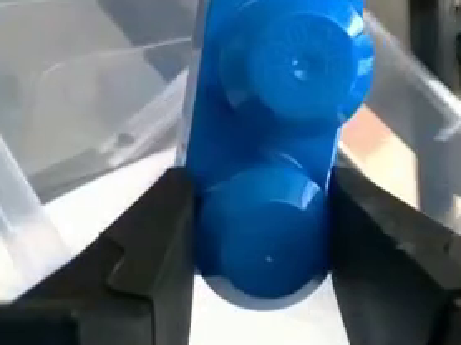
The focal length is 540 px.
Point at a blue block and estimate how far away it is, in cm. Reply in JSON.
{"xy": [279, 85], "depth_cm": 9.4}
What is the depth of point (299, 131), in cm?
9.8
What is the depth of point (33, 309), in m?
0.03
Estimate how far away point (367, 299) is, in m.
0.08
